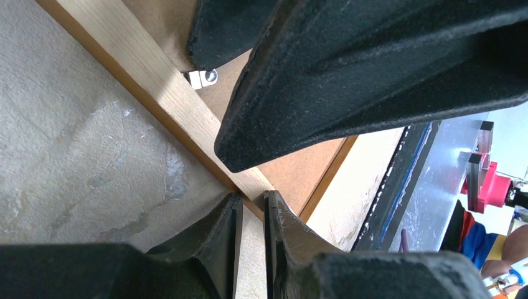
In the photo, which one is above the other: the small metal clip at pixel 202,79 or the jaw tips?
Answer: The small metal clip at pixel 202,79
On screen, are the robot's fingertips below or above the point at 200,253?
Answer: Above
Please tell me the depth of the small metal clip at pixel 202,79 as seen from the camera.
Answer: Roughly 120 millimeters
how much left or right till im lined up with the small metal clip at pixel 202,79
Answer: 21 millimeters left
